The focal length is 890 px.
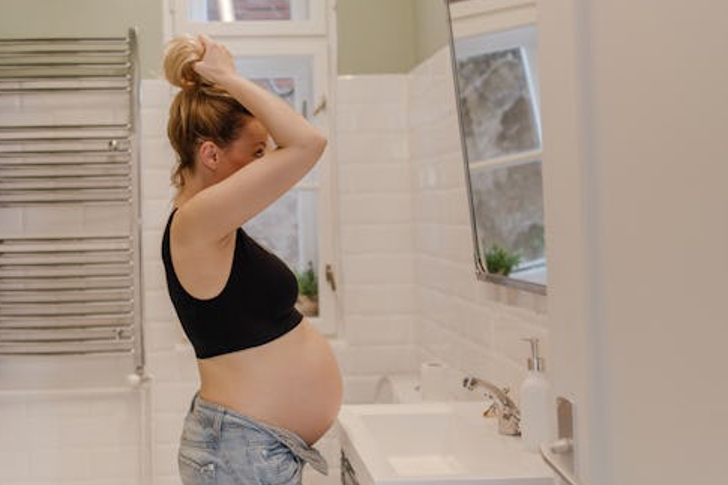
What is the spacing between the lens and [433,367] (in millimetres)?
2842

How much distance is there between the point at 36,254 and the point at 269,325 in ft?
5.33

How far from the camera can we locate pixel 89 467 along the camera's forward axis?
329 cm

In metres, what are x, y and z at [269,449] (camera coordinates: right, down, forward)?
(-0.20, 0.44, 1.91)

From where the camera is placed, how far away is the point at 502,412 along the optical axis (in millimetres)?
2224

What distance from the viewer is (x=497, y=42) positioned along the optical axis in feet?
7.54

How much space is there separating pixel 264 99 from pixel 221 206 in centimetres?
32

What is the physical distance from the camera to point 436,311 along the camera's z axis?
3112 mm

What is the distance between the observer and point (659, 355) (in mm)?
1040

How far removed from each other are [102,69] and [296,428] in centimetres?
184

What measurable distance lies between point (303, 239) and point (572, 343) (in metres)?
2.35

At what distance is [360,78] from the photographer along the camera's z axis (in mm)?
3426

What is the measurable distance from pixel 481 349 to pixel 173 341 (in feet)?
4.11

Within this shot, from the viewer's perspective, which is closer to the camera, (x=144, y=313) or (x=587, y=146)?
(x=587, y=146)

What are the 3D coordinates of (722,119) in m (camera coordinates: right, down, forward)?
(0.35, -0.12, 0.90)

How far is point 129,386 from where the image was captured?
3.28 meters

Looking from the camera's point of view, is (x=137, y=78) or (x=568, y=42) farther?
(x=137, y=78)

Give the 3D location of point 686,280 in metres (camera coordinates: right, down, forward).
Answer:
(0.34, 0.04, 0.98)

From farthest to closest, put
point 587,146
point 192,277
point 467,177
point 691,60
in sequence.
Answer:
point 467,177 > point 192,277 > point 587,146 > point 691,60

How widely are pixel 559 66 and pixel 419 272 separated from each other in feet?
7.11

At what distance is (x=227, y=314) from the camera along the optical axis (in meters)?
1.94

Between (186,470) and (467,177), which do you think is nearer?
(186,470)

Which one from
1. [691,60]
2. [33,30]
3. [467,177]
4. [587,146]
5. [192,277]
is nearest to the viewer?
[691,60]
